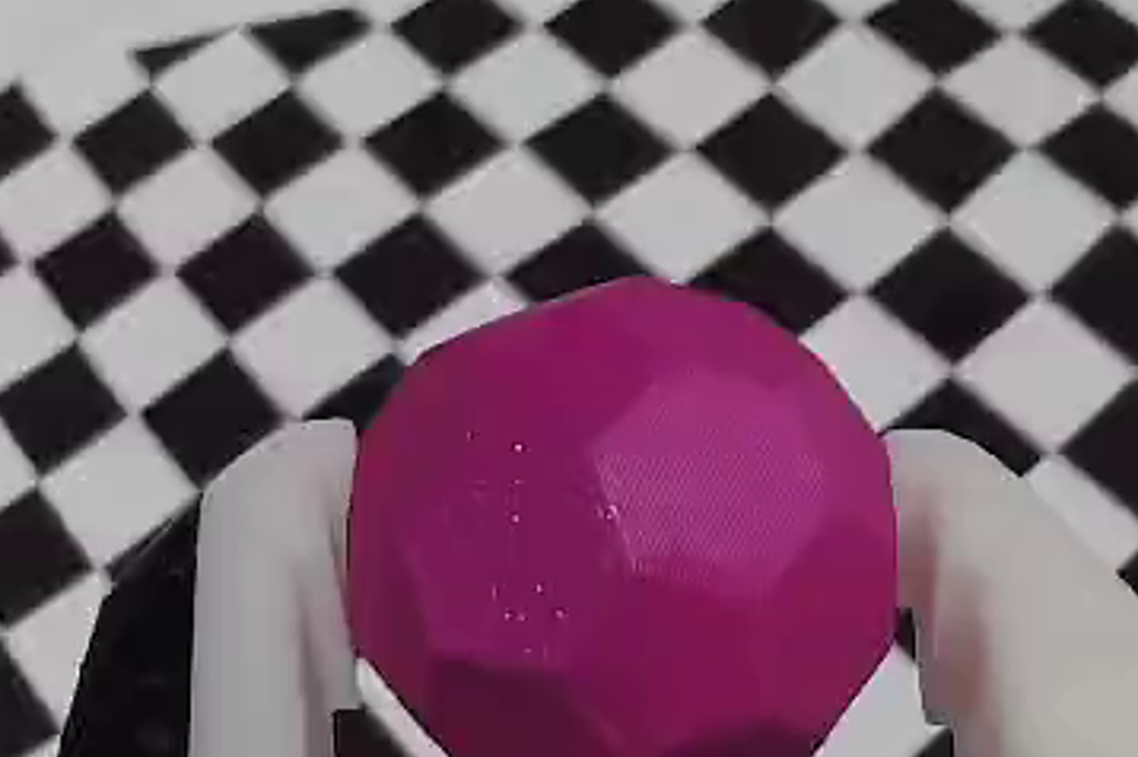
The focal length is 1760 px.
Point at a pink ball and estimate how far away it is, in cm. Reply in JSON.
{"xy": [627, 532], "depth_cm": 9.8}
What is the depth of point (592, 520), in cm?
9.9
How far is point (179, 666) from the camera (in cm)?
9.3
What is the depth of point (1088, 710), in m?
0.08
